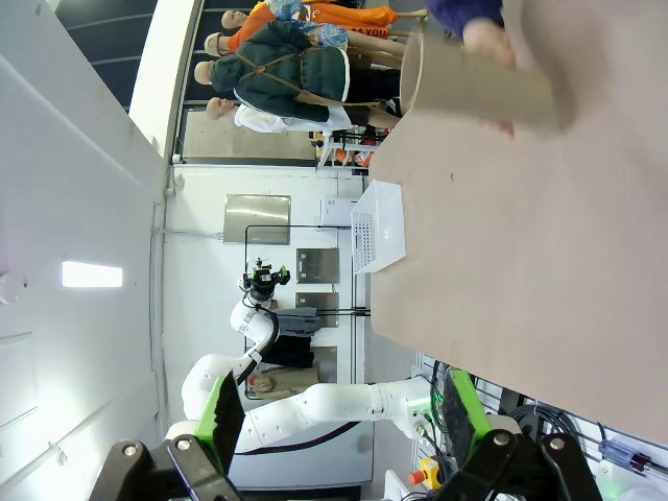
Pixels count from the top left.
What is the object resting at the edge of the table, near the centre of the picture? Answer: It is a white plastic basket with perforated sides.
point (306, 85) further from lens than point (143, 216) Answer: No
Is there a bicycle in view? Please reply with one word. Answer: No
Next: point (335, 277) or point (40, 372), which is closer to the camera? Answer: Point (40, 372)
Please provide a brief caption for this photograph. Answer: Robot arm beside a worktable with mannequins nearby
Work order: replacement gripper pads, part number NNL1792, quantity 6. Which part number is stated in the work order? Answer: The part number stated in the work order is NNL1792.
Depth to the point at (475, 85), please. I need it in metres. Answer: Roughly 0.36 m
